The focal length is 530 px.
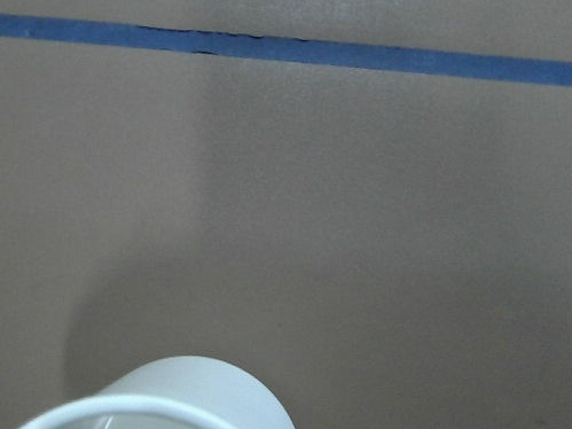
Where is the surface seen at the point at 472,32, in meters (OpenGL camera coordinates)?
(0.076, 0.074, -0.222)

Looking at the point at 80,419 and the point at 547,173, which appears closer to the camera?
the point at 80,419

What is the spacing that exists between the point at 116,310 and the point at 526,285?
165mm

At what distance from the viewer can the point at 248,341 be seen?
8.33 inches

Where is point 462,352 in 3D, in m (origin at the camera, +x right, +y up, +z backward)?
(0.070, -0.055, -0.212)

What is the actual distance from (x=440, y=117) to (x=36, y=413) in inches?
8.04

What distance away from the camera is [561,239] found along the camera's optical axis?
0.216m

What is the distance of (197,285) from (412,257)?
87mm

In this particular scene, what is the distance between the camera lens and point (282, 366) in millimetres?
211

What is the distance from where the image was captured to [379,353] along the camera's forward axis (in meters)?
0.212

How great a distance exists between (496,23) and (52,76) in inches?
7.29

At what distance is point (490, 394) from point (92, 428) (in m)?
0.154

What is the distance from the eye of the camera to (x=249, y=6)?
8.74 inches

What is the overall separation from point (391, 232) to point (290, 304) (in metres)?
0.050

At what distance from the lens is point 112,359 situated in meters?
0.210

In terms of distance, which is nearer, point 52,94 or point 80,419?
point 80,419

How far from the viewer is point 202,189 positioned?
216mm

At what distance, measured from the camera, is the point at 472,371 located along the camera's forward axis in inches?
8.32

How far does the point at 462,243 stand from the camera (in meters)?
0.215

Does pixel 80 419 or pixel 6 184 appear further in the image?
pixel 6 184

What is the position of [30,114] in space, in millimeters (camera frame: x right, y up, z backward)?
(-108, 42, -218)
